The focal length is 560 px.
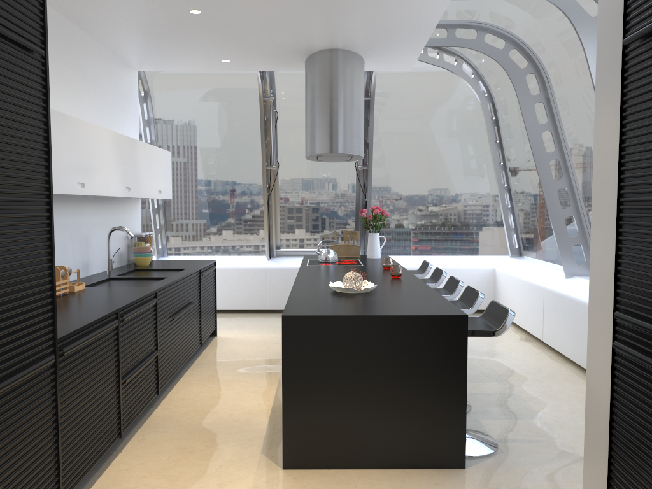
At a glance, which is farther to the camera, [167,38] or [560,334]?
[560,334]

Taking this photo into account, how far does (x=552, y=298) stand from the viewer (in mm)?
5562

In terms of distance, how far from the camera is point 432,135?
7.48 m

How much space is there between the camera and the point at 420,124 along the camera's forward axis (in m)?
7.43

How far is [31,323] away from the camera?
2288 mm

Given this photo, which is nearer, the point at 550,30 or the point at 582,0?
the point at 582,0

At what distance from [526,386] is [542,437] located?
1.02m

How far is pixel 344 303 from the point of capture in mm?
3418

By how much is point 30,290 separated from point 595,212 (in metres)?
2.43

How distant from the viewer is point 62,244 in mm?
4314

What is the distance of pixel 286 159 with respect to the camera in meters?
7.58

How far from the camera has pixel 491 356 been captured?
542 centimetres

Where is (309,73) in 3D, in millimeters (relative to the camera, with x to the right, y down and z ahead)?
(-164, -1662, 5490)

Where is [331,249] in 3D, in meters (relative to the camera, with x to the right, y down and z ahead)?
(0.06, 0.05, 6.07)

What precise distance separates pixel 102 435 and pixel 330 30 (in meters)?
3.49

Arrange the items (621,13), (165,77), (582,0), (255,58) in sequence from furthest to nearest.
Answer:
(165,77), (255,58), (582,0), (621,13)

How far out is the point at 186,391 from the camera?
4.40m

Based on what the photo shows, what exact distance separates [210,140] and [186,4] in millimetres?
3458

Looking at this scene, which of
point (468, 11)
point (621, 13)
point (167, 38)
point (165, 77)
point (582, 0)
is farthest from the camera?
point (165, 77)

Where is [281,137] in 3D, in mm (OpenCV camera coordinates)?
(-595, -1414, 7485)

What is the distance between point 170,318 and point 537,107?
433 cm

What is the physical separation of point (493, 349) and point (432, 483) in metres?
3.01

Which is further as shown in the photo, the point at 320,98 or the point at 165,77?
the point at 165,77
